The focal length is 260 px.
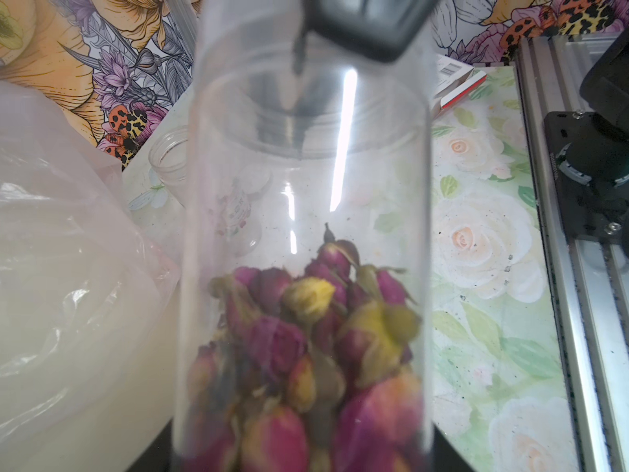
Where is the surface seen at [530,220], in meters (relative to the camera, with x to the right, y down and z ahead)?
(0.263, -0.018, 0.337)

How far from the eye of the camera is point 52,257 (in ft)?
0.364

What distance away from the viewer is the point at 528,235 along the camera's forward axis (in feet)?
1.076

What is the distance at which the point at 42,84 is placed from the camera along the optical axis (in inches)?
16.31

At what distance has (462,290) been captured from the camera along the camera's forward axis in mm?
307

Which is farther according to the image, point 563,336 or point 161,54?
point 161,54

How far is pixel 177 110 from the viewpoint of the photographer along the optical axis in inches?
24.71

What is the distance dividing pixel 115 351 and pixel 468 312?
0.314 m

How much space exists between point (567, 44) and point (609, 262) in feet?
1.358

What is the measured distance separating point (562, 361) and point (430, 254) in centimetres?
14.5

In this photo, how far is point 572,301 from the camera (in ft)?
0.941

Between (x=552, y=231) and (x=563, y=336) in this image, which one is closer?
(x=563, y=336)

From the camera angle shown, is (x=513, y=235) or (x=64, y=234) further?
(x=513, y=235)

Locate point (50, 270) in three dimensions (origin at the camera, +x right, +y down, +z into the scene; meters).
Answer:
(-0.115, 0.014, 0.110)

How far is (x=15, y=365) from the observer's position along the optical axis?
104mm

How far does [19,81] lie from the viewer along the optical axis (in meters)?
0.388

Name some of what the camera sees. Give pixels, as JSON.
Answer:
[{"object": "clear jar", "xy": [307, 196]}, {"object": "moldy dried flower tea", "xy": [313, 340]}]

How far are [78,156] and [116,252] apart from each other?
6.5 centimetres
